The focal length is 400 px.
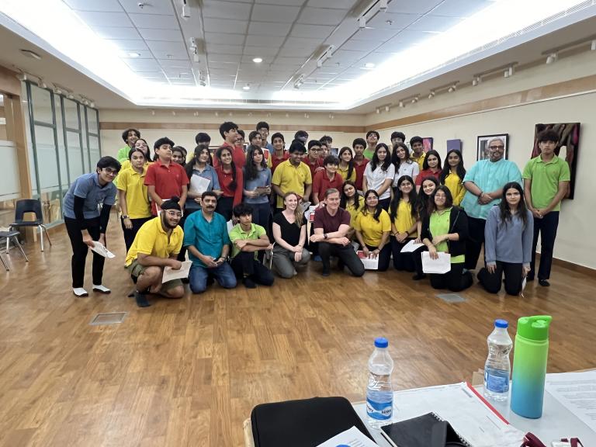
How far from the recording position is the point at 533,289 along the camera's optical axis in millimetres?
4656

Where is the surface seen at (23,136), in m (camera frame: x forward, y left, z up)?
(7.27, 4.98, 1.57)

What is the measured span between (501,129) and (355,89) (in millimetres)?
5406

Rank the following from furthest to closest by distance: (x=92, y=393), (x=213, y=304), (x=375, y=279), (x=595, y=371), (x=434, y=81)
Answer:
(x=434, y=81) > (x=375, y=279) > (x=213, y=304) > (x=92, y=393) > (x=595, y=371)

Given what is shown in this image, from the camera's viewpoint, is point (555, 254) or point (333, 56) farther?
point (333, 56)

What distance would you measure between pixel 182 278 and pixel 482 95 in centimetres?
631

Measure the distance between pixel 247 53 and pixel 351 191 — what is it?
3.71m

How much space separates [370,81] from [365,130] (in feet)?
11.3

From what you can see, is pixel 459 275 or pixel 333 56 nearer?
pixel 459 275

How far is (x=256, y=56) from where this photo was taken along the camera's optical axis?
25.0 feet

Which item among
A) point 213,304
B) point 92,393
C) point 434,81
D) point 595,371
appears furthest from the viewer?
point 434,81

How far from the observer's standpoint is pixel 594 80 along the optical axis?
5.18 meters

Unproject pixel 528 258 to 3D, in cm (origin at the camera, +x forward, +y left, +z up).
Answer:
(432, -248, -38)

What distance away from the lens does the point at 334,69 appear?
8.83 m

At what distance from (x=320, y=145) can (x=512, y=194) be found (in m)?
2.88

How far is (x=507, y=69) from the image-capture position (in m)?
6.46

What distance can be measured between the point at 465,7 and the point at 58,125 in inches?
333

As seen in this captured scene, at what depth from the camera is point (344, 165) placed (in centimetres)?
609

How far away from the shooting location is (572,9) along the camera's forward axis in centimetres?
464

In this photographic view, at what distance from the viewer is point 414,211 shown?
5168mm

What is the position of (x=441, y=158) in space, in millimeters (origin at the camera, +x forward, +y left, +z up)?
(9203, -3311, 1491)

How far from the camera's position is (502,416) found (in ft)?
3.84

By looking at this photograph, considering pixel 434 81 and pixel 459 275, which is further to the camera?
pixel 434 81
